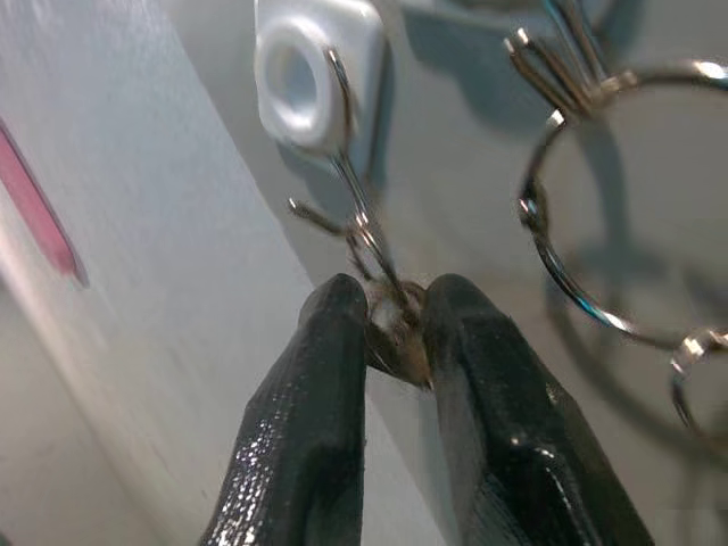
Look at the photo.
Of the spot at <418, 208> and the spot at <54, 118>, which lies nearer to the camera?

The spot at <418, 208>.

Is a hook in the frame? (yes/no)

Yes.

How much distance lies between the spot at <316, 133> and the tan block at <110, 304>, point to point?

I can't spot any tan block.

